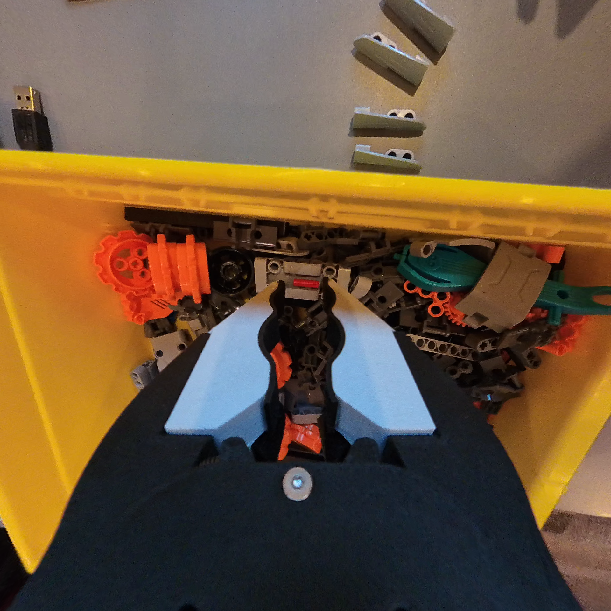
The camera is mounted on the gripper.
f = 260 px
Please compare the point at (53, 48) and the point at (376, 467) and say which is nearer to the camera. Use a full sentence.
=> Between the point at (53, 48) and the point at (376, 467), the one that comes first in depth is the point at (376, 467).
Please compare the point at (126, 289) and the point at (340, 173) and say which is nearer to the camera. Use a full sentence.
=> Between the point at (126, 289) and the point at (340, 173), the one that comes first in depth is the point at (340, 173).
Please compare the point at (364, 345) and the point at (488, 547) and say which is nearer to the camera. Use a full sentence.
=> Between the point at (364, 345) and the point at (488, 547), the one that comes first in depth is the point at (488, 547).
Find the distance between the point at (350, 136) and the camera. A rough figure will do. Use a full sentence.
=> The camera is separated from the point at (350, 136) by 14 centimetres.
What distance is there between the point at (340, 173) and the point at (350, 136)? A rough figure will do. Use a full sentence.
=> The point at (350, 136) lies at a distance from the point at (340, 173) of about 11 centimetres.
